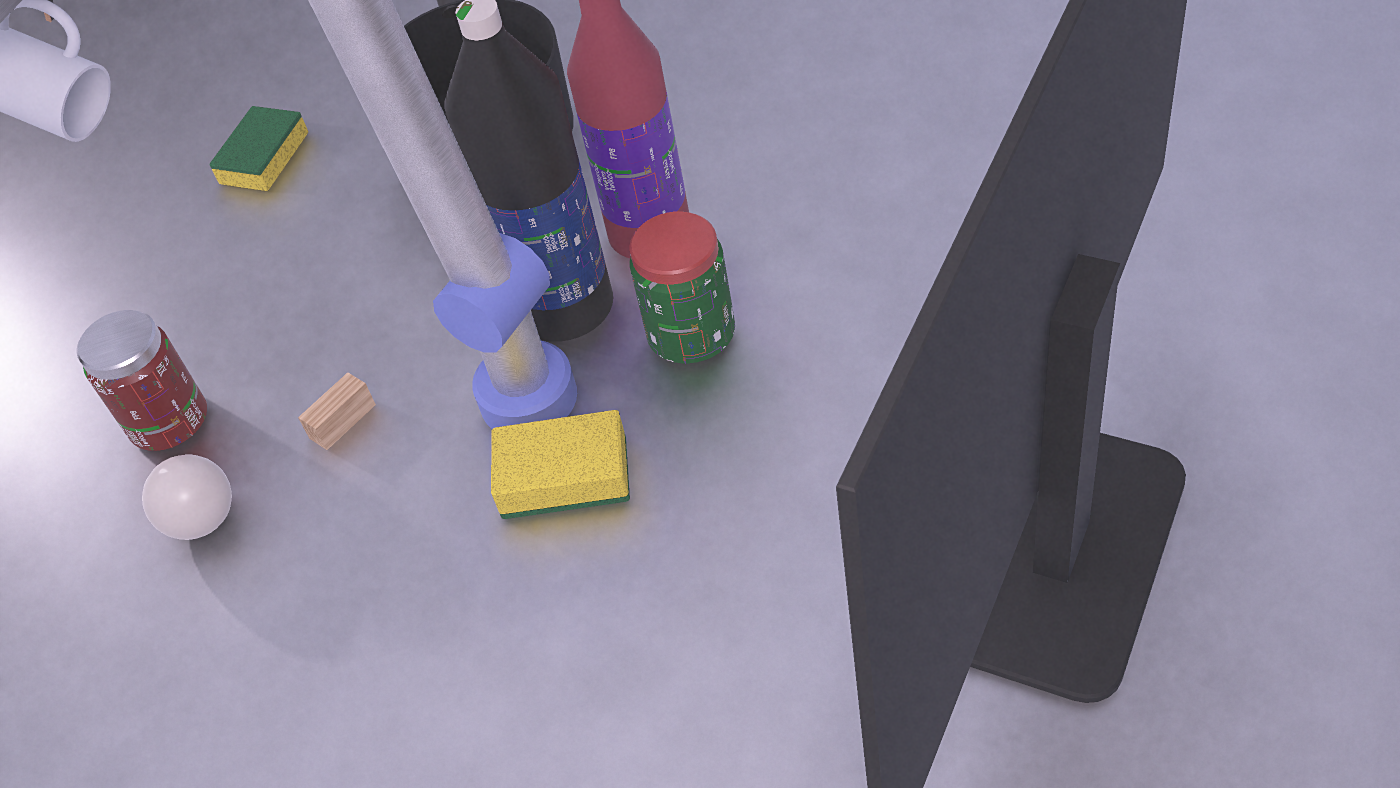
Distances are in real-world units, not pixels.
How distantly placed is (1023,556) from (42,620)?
74.9 cm

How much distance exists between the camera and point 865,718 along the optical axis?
718 millimetres

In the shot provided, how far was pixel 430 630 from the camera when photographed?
112.5cm

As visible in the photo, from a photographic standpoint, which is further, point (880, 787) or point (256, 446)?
point (256, 446)

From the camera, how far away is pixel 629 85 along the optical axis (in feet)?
3.917

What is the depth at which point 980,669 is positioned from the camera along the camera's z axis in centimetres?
104.4

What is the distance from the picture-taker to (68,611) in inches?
46.44

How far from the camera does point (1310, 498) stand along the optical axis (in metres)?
1.098

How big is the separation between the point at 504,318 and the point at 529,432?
10.8 centimetres

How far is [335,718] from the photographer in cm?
108.9

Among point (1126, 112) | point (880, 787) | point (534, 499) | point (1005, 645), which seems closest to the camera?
point (880, 787)

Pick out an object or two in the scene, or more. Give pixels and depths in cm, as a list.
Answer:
- jar [682,287]: 118.3 cm
- bottle [528,167]: 114.1 cm

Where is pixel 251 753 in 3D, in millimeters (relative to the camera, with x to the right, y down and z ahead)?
(-319, 255, 1080)

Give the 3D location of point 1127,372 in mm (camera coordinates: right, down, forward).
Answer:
(335, -17, 1192)

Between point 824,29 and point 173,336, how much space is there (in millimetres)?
687

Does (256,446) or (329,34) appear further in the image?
(256,446)

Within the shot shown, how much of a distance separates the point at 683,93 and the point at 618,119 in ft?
0.902

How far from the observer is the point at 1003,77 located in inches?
56.26
